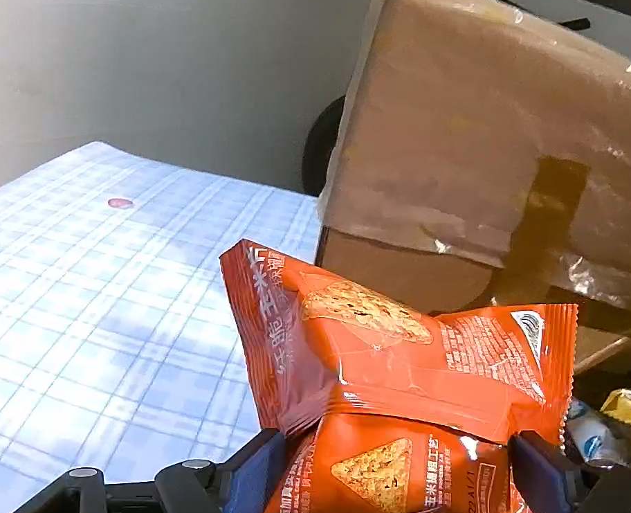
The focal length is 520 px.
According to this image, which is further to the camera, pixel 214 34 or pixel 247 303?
pixel 214 34

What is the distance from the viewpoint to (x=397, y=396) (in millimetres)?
117

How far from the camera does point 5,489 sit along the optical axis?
0.170 meters

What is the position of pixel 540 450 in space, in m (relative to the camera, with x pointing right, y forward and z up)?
(0.051, 0.104, -0.044)

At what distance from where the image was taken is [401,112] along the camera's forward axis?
0.218m

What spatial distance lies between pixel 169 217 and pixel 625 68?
36.8 centimetres

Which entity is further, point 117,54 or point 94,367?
point 117,54

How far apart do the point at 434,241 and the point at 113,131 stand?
1099 millimetres

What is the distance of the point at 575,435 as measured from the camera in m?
0.214

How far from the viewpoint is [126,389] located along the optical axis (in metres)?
0.242

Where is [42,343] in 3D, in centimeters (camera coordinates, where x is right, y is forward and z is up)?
(-15.5, 25.8, -4.4)

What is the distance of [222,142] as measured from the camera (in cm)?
141.2

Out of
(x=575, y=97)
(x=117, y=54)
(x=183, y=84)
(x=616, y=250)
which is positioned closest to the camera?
(x=575, y=97)

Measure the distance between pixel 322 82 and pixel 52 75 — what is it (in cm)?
86.9

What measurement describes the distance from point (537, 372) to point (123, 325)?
9.29 inches

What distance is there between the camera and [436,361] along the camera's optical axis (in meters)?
0.127

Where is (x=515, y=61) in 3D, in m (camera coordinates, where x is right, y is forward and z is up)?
(0.082, 0.198, 0.085)

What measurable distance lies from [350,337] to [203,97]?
129.0 cm

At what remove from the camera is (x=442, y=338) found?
5.25 inches

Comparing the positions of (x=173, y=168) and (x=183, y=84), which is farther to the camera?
(x=183, y=84)

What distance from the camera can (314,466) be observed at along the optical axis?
107mm

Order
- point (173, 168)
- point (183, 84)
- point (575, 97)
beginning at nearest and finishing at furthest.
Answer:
point (575, 97), point (173, 168), point (183, 84)

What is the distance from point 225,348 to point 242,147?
1.254 metres
